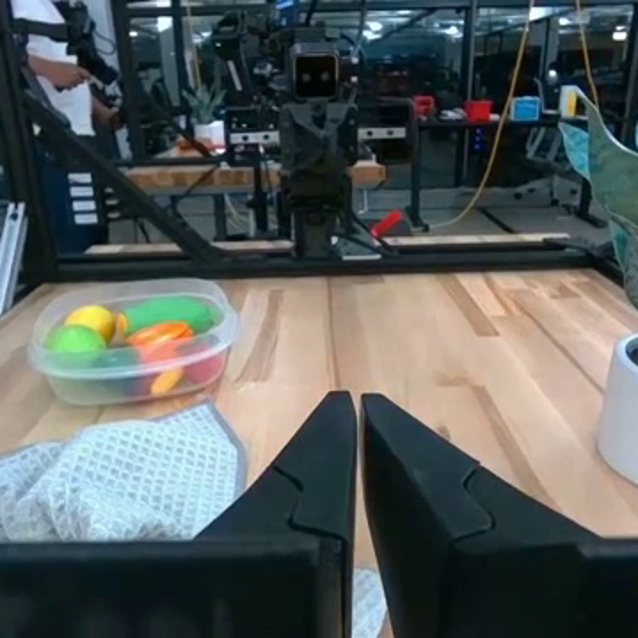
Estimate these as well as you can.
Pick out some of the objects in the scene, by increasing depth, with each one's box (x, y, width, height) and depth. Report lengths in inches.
1. clear plastic container: [28, 279, 210, 126]; 16.9 in
2. orange toy vegetable: [128, 322, 64, 41]; 18.0 in
3. yellow toy fruit: [62, 306, 55, 37]; 18.7 in
4. green toy vegetable: [124, 295, 91, 41]; 20.8 in
5. red plastic bin: [464, 100, 28, 21]; 166.4 in

